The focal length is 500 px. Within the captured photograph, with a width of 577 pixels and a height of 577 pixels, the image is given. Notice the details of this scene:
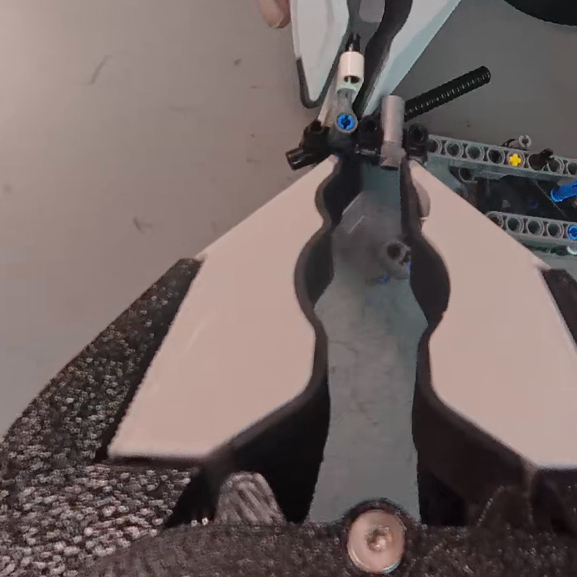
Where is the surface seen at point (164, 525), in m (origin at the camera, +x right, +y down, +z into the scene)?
(-0.013, 0.025, 0.064)

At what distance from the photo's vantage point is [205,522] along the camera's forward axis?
0.234ft

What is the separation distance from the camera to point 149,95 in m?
0.204

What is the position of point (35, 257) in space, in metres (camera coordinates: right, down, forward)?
(-0.081, -0.013, 0.183)

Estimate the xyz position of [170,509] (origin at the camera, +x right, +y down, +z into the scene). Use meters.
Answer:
(-0.013, 0.024, 0.065)

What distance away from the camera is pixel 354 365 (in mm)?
199

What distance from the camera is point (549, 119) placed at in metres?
0.255

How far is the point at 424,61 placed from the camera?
243mm

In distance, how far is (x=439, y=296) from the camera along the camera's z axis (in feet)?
0.308

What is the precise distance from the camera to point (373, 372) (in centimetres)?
20.0

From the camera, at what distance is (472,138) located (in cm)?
23.9

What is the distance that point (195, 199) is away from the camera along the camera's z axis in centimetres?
19.9
